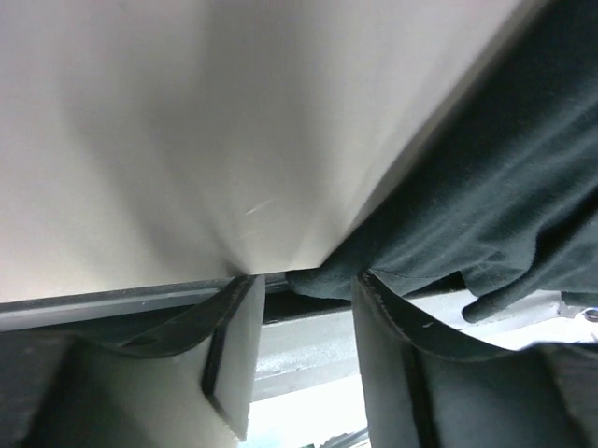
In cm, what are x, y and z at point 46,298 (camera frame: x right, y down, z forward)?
(-7.3, 2.1, 10.2)

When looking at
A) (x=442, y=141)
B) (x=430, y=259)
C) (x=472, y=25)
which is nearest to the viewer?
(x=472, y=25)

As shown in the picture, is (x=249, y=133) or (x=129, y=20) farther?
(x=249, y=133)

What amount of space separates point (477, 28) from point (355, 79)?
2.8 cm

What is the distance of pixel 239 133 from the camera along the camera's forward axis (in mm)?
79

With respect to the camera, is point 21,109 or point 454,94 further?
point 454,94

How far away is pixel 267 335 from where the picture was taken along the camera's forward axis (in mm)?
168

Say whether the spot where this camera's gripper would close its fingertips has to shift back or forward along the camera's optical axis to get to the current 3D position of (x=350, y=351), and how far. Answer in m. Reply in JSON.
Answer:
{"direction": "forward", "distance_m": 0.076}

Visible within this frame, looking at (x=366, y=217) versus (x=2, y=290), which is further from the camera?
(x=366, y=217)

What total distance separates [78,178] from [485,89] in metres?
0.098

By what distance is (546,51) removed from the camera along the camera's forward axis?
0.086 meters

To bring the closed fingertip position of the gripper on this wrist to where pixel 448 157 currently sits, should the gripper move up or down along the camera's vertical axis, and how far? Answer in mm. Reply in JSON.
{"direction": "up", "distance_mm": 39}

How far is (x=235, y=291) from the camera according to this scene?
0.122 meters

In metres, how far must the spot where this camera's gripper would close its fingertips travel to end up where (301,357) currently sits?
0.078

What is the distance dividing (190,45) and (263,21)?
0.013 metres

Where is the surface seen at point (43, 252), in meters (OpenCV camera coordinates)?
(-0.064, 0.007, 0.088)

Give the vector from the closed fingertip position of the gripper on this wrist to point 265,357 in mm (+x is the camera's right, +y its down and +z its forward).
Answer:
(-20, 49, 38)

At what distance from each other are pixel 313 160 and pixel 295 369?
160 mm

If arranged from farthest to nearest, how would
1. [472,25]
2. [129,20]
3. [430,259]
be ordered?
[430,259]
[472,25]
[129,20]

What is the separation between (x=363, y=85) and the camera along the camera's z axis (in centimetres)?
7.9

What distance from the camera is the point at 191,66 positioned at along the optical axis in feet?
0.207

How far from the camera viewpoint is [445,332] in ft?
0.266

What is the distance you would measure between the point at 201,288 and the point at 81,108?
0.064 m

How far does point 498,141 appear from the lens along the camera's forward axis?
0.343 ft

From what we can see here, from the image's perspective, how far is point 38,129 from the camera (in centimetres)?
6.4

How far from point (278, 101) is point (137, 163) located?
32 millimetres

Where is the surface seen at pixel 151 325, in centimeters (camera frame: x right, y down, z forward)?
(-3.5, 2.3, 8.4)
